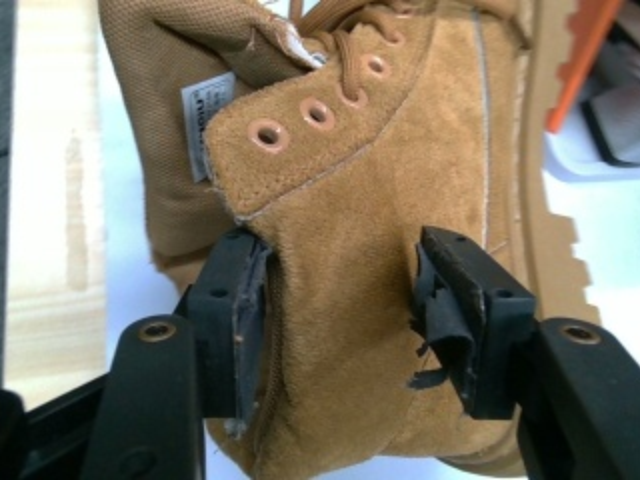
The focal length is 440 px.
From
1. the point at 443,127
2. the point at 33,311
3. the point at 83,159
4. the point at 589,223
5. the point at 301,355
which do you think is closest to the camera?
the point at 301,355

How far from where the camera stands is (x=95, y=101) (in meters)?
0.240

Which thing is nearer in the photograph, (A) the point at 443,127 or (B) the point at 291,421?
(B) the point at 291,421

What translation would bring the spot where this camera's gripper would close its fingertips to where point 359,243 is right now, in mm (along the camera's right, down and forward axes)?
(3, -7, -9)

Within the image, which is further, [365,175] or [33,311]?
[33,311]

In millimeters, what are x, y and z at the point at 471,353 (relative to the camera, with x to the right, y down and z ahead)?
(27, 20, 79)

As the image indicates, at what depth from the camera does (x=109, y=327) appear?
20.1 centimetres

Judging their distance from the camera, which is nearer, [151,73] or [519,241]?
[151,73]

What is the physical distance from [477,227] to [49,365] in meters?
0.201

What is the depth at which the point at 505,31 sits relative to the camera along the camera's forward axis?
17.4cm

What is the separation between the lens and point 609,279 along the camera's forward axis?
11.10 inches

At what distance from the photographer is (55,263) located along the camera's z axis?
21.4 cm

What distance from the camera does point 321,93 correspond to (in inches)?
4.24

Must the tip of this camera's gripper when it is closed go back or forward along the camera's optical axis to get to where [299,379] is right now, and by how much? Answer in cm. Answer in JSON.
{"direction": "back", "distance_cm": 2.1}

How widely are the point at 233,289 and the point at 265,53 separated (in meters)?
0.062

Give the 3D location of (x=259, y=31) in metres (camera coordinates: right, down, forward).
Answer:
(-0.014, -0.048, 0.099)

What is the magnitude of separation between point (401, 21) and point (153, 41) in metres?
0.089

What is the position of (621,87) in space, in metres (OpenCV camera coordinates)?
(0.190, -0.097, 0.278)

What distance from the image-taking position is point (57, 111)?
0.768 ft

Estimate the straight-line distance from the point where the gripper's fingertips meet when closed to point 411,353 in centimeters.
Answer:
3.1

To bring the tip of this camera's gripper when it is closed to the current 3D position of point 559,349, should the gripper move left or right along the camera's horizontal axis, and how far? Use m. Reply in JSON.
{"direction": "right", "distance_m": 0.031}

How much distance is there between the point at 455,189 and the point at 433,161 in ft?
0.046

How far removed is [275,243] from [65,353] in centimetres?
16.8

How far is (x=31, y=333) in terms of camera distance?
203 mm

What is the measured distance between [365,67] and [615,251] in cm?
25.1

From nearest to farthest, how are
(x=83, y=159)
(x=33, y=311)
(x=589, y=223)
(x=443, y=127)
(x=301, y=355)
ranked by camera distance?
(x=301, y=355) → (x=443, y=127) → (x=33, y=311) → (x=83, y=159) → (x=589, y=223)

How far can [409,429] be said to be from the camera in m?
0.139
